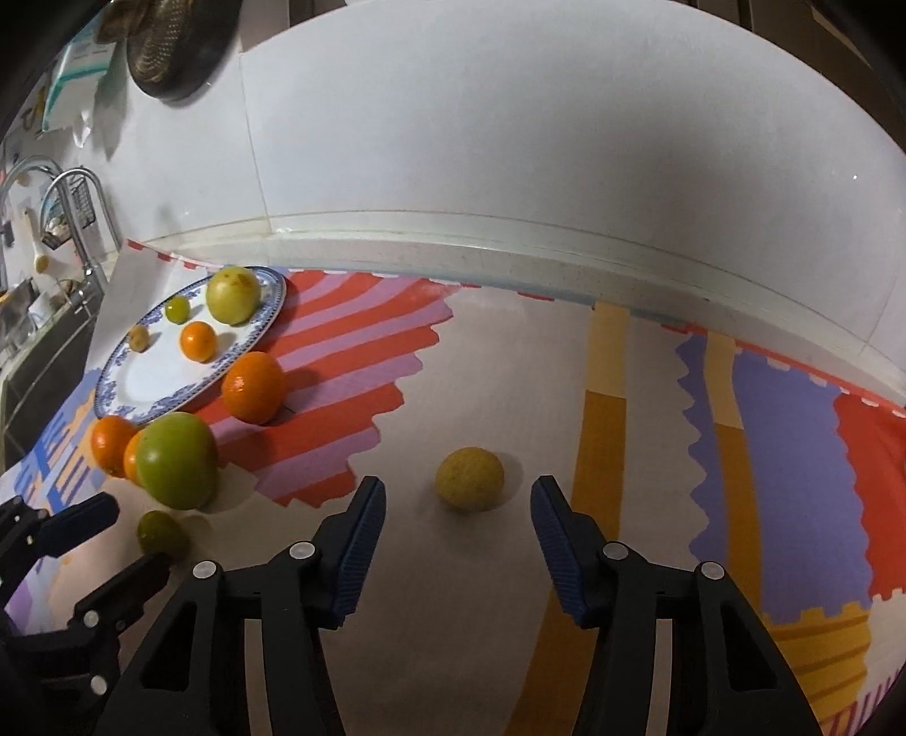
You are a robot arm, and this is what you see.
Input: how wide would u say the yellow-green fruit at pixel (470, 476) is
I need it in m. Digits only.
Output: 0.028
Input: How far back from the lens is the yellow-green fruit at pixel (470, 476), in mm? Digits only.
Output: 134
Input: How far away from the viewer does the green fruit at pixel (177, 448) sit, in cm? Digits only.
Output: 11.7
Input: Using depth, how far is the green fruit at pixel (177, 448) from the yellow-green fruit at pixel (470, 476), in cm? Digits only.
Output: 13.2
